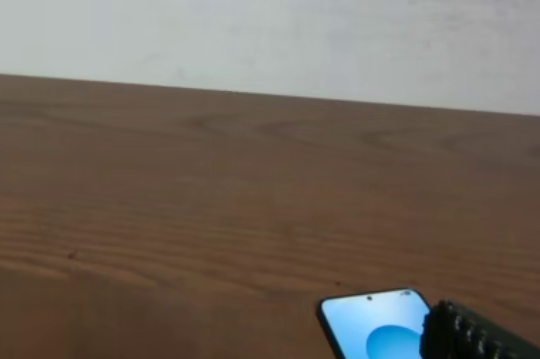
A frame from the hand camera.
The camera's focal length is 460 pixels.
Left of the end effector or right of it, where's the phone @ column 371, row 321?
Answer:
I'd say right.
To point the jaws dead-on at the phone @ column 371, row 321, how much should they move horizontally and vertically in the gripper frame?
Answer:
Shift 10.7 centimetres right and 15.1 centimetres down.
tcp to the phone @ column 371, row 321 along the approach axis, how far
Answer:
Still 15.3 centimetres.
